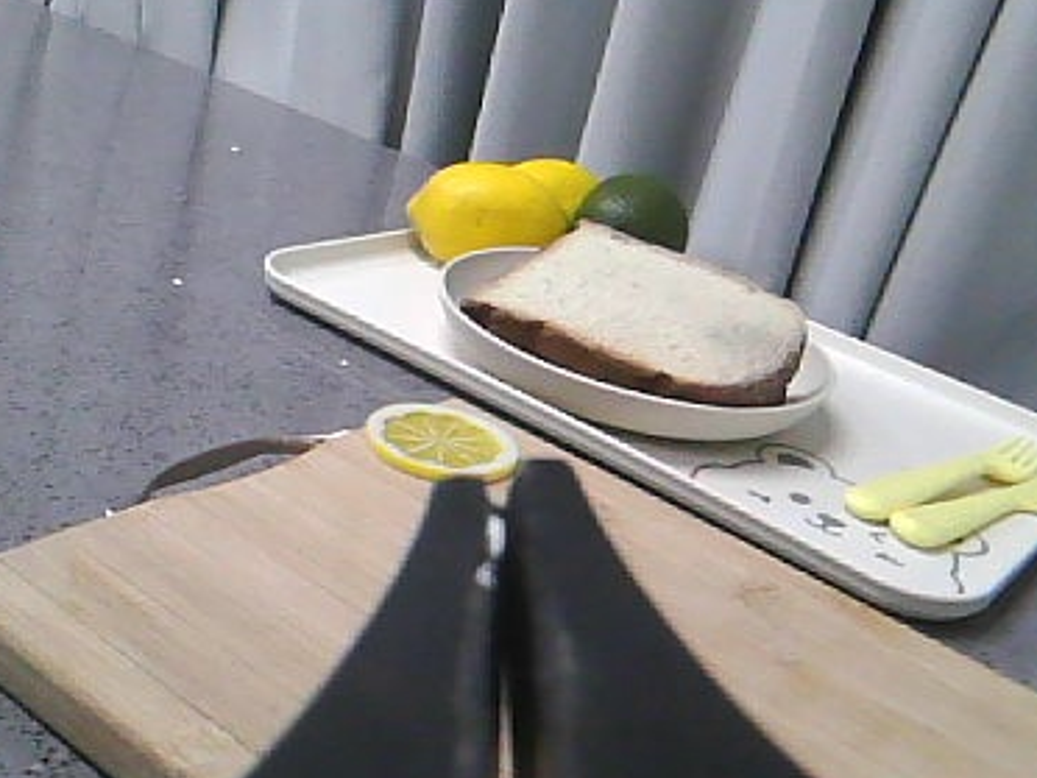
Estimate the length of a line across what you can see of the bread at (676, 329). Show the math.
Real size ≈ 13.8 cm
Edges: (512, 271), (793, 371)
Size in the image = √((793 - 512)² + (371 - 271)²) = 298 px
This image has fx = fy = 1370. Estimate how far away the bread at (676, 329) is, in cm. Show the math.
Distance = focal length · real size / size in the image = 1370 · 13.8 / 298 = 63.4 cm
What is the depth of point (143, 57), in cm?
115.7
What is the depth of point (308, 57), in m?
1.095
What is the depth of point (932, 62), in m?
0.792
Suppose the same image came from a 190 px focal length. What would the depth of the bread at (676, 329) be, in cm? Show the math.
Distance = focal length · real size / size in the image = 190 · 13.8 / 298 = 8.8 cm
